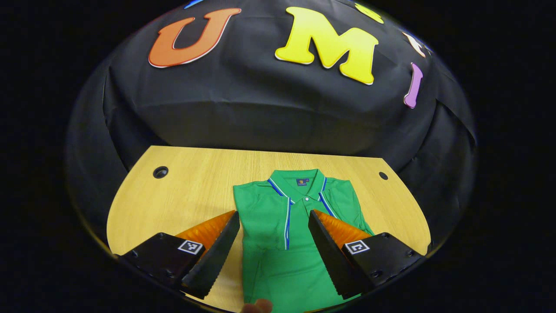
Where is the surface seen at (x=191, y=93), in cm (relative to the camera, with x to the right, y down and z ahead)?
(-24.8, -21.8, 30.4)

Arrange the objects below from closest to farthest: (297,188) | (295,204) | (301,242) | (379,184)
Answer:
1. (301,242)
2. (295,204)
3. (297,188)
4. (379,184)

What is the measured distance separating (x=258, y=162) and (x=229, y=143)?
12.5 cm

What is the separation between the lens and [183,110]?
332mm

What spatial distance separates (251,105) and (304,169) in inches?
10.58

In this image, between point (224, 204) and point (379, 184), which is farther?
point (379, 184)

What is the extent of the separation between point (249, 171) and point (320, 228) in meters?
0.299

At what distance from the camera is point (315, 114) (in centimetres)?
39.6

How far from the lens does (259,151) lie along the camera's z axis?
465mm

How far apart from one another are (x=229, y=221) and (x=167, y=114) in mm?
440

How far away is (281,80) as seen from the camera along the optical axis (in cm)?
31.9

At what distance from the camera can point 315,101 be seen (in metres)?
0.366

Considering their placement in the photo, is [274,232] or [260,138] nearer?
[274,232]

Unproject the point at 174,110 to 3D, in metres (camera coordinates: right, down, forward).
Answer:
(-0.323, -0.178, 0.322)

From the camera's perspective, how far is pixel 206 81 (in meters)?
0.292

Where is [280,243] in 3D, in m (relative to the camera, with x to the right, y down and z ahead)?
(0.006, 0.178, 0.218)

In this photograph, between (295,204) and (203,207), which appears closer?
(203,207)

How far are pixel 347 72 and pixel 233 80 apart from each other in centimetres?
33.3

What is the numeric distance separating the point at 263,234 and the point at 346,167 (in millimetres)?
396

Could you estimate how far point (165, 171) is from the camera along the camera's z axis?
0.303 metres

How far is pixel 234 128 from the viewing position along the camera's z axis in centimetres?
40.6

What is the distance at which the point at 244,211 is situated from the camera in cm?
27.1

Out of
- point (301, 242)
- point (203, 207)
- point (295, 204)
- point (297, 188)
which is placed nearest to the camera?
point (301, 242)
